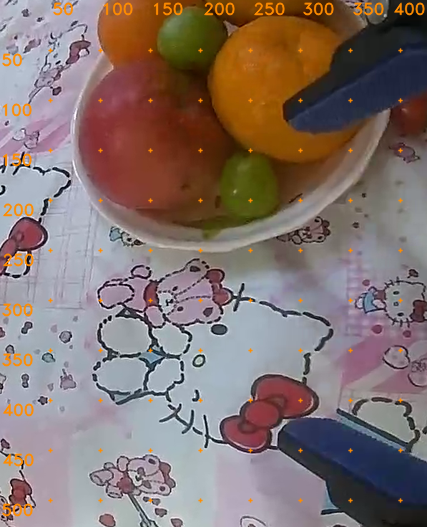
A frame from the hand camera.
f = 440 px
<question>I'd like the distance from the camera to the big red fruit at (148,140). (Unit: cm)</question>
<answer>20 cm.</answer>
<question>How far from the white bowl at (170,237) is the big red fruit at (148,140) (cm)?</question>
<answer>6 cm.</answer>
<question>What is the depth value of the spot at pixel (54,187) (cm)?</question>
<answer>29 cm.</answer>
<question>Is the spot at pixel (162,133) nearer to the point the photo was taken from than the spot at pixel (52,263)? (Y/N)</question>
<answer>Y.</answer>
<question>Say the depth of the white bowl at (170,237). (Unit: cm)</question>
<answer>23 cm.</answer>
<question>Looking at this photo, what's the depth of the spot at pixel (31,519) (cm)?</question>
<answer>24 cm.</answer>
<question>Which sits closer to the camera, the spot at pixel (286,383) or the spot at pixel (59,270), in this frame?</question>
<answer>The spot at pixel (286,383).</answer>
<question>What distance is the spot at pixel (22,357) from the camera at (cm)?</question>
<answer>27 cm.</answer>
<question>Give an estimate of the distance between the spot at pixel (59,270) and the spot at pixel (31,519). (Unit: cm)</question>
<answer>17 cm.</answer>
